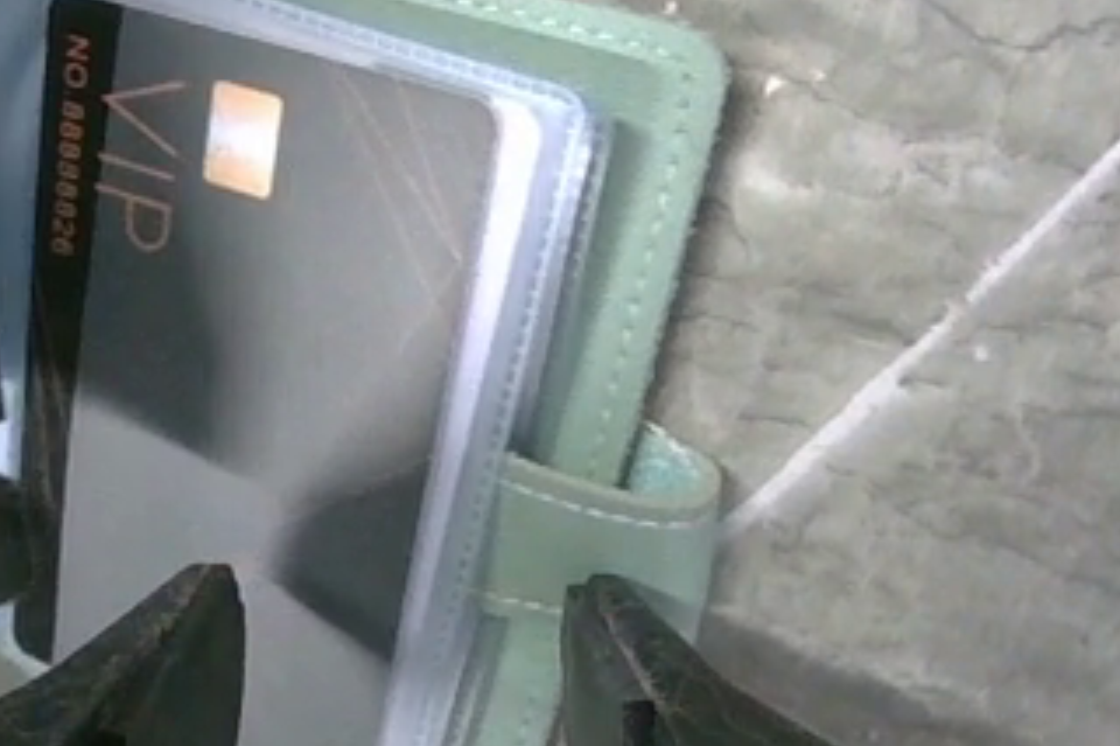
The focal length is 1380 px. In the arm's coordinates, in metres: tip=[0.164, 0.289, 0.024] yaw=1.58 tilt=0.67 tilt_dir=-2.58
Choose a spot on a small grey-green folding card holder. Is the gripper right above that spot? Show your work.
Small grey-green folding card holder: at (656, 271)
Spot straight below the gripper: (430, 584)
Error right in the picture ≈ 0.020 m
Error up in the picture ≈ 0.034 m
Picture right, in the arm's axes = (cos(yaw), sin(yaw)) = (cos(1.58), sin(1.58)) = (-0.009, 1.000)
Picture up, in the arm's axes = (-sin(yaw), cos(yaw)) = (-1.000, -0.009)
Move = error right · picture right + error up · picture up = 0.020 · (-0.009, 1.000) + 0.034 · (-1.000, -0.009) = (-0.034, 0.020) m
Goal = tip + move = (0.164, 0.289) + (-0.034, 0.020) = (0.130, 0.309) m
Distance to move = √((-0.034)² + 0.020²) = 0.039 m
Lined up (within 0.02 m)? 0.039 ≥ 0.02, so no
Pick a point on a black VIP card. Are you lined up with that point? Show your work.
Black VIP card: at (271, 376)
Spot straight below the gripper: (430, 584)
Error right in the picture ≈ -0.019 m
Error up in the picture ≈ 0.021 m
Picture right, in the arm's axes = (cos(yaw), sin(yaw)) = (cos(1.58), sin(1.58)) = (-0.009, 1.000)
Picture up, in the arm's axes = (-sin(yaw), cos(yaw)) = (-1.000, -0.009)
Move = error right · picture right + error up · picture up = -0.019 · (-0.009, 1.000) + 0.021 · (-1.000, -0.009) = (-0.021, -0.019) m
Goal = tip + move = (0.164, 0.289) + (-0.021, -0.019) = (0.143, 0.270) m
Distance to move = √((-0.021)² + (-0.019)²) = 0.028 m
Lined up (within 0.02 m)? 0.028 ≥ 0.02, so no
